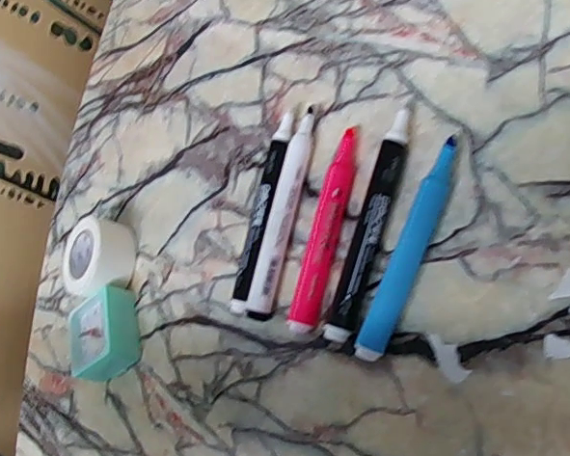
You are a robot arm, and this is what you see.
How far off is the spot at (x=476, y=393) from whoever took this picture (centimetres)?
28.9 cm

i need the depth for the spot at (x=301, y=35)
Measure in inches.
17.7 in

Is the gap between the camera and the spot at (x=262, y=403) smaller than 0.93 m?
yes

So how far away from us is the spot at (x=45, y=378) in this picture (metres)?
0.592 m

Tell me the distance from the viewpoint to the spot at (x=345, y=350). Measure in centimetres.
34.9 cm

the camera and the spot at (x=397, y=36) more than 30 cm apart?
yes

